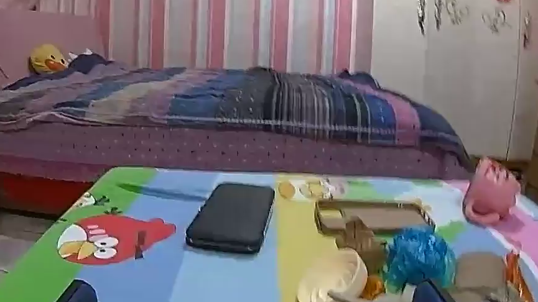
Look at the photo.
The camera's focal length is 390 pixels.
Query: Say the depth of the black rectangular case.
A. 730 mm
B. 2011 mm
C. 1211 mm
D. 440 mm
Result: D.
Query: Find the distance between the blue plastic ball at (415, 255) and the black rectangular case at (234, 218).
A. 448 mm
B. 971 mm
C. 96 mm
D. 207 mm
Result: D.
